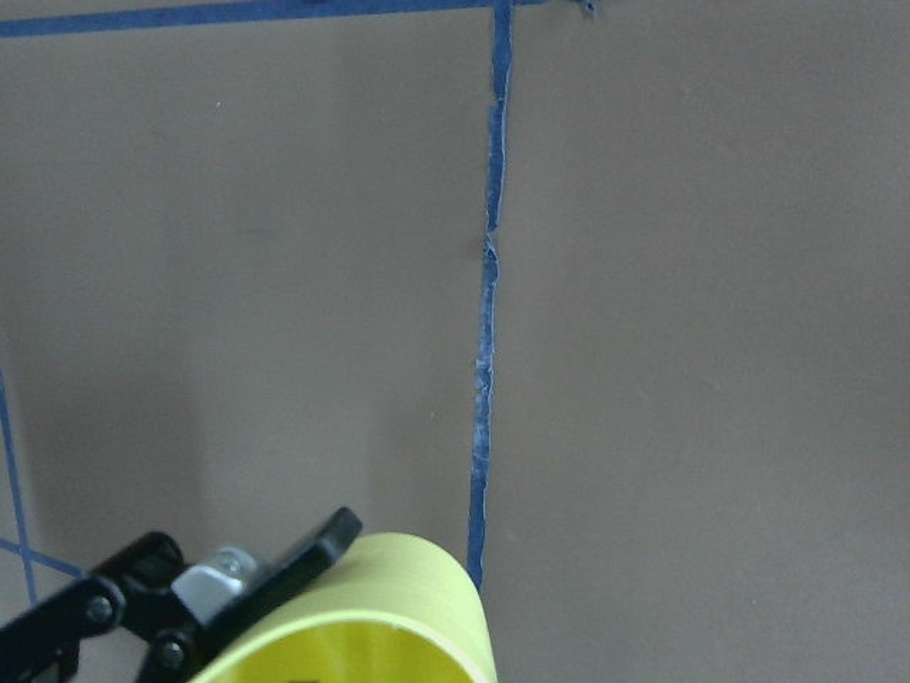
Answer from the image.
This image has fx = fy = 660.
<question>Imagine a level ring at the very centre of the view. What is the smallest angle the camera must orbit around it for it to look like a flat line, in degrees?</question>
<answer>63°</answer>
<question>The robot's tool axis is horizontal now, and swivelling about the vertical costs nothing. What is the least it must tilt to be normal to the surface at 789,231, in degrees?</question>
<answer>90°</answer>
